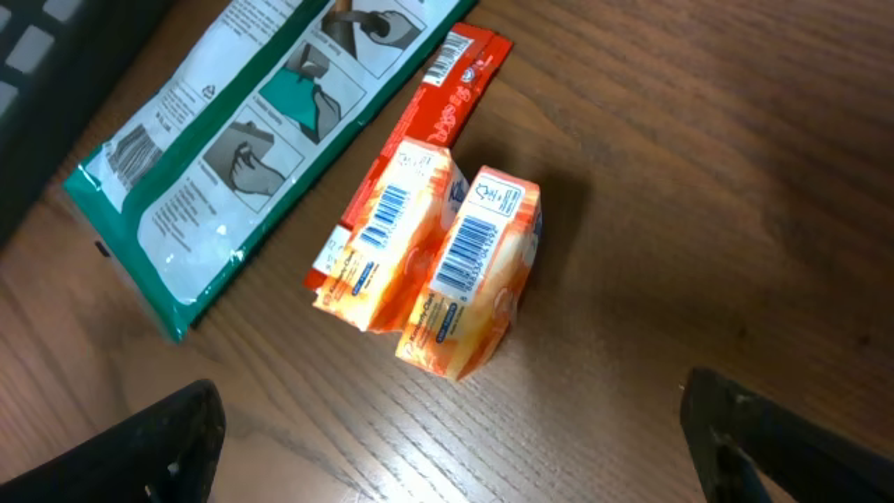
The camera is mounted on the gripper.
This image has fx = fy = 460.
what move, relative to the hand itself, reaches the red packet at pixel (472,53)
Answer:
Right 1 centimetre / up 7 centimetres / forward 17 centimetres
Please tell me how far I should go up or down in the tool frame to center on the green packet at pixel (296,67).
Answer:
Up 6 centimetres
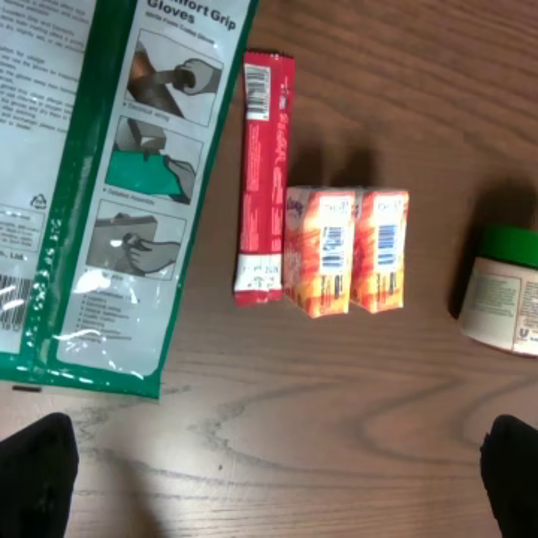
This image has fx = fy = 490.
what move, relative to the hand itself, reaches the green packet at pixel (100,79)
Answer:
Left 9 centimetres / up 5 centimetres / forward 21 centimetres
